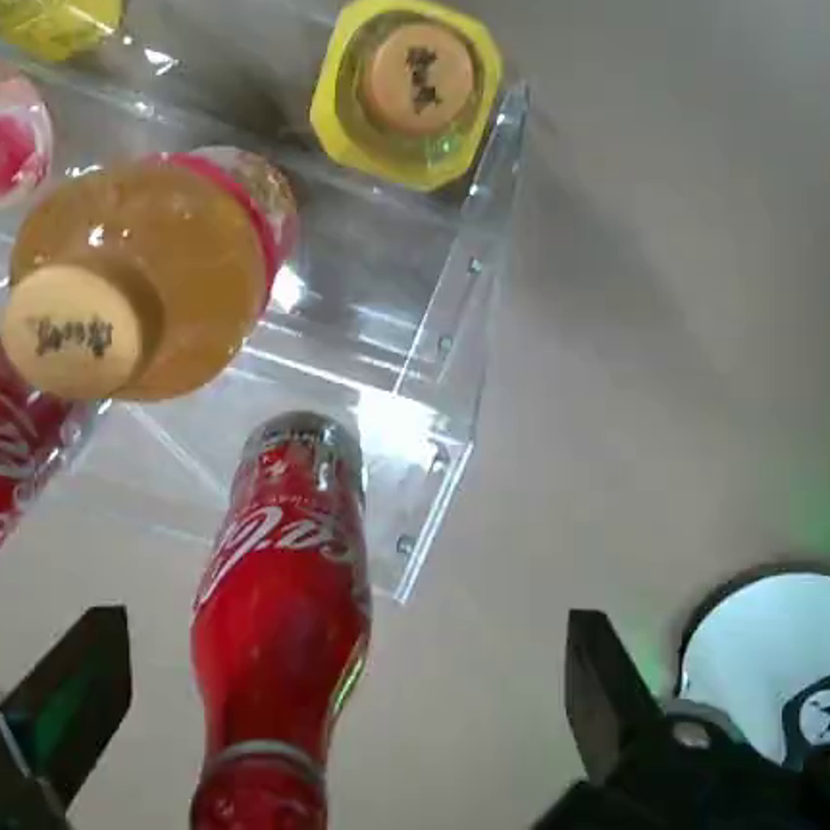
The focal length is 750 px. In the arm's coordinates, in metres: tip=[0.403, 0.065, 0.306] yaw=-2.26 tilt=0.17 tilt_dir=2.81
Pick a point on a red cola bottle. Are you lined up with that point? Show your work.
Red cola bottle: pixel (280, 619)
Where the gripper would land: (355, 317)
Error right in the image ~ -0.019 m
Error up in the image ~ -0.019 m
Image right, in the arm's axes = (cos(yaw), sin(yaw)) = (cos(-2.26), sin(-2.26)) = (-0.636, -0.772)
Image up, in the arm's axes = (-sin(yaw), cos(yaw)) = (0.772, -0.636)
Move = error right * image right + error up * image up = -0.019 * (-0.636, -0.772) + (-0.019) * (0.772, -0.636) = (-0.003, 0.027) m
Goal = tip + move = (0.403, 0.065) + (-0.003, 0.027) = (0.400, 0.092) m
Length of the move = sqrt((-0.003)**2 + 0.027**2) = 0.027 m
Lined up (within 0.02 m)? 0.027 >= 0.02, so no
